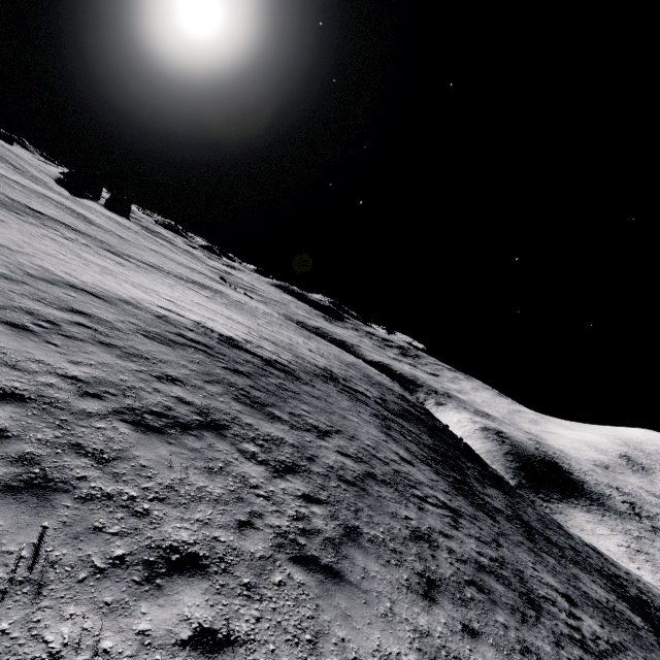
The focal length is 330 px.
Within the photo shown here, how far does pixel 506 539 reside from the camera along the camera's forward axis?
15.4 m

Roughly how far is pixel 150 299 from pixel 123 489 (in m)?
14.0

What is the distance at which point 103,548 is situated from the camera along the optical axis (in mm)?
4102

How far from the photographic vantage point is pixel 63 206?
35.3 m

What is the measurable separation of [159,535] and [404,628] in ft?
14.7

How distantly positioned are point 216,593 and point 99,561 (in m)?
1.49

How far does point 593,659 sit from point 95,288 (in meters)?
21.3

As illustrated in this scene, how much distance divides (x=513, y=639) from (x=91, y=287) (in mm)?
17865

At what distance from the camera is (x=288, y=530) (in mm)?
6273

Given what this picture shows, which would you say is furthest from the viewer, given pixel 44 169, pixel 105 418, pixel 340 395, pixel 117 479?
pixel 44 169

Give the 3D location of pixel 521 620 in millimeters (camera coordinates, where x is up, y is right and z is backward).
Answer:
(-7711, 5081, -8766)

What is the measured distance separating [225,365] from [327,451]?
5335 mm

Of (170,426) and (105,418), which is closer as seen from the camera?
(105,418)

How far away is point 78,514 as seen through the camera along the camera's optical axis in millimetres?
4328

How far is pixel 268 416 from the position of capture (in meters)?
11.0

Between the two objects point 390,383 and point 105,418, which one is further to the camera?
point 390,383

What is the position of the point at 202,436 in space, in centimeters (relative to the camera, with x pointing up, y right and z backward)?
(-248, -296, -766)

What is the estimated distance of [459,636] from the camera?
21.1ft

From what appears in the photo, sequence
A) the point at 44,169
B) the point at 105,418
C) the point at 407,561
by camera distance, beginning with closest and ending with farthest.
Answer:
the point at 105,418
the point at 407,561
the point at 44,169

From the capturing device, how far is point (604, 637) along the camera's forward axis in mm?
12062

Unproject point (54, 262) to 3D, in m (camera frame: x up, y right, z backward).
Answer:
(2.98, -12.17, -14.56)

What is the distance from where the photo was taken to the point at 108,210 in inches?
2800

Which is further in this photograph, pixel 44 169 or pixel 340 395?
pixel 44 169
